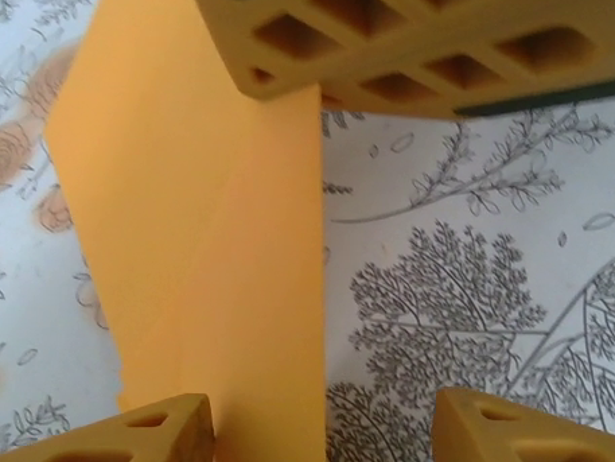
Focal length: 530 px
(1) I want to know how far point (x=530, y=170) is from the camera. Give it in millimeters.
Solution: 151 millimeters from the camera.
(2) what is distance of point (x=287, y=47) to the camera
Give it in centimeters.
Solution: Estimated at 6.9 centimeters.
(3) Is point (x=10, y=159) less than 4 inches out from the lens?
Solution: no
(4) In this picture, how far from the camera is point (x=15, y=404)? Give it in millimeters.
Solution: 149 millimeters from the camera.
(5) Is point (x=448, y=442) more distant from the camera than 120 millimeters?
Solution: no
